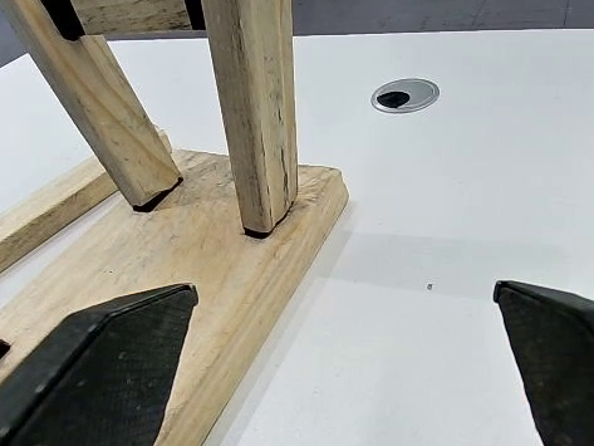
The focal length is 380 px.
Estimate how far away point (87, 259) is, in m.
0.226
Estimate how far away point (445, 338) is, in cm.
18.2
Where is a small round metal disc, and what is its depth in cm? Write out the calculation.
Location: (403, 96)
Endpoints: (372, 95), (437, 95)
Span in pixels = 437 - 372 = 65 px
Real span ≈ 5.7 cm
Distance from the camera = focal length × real span / span in pixels = 380 × 5.7 / 65 = 33.3 cm
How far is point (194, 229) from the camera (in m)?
0.227
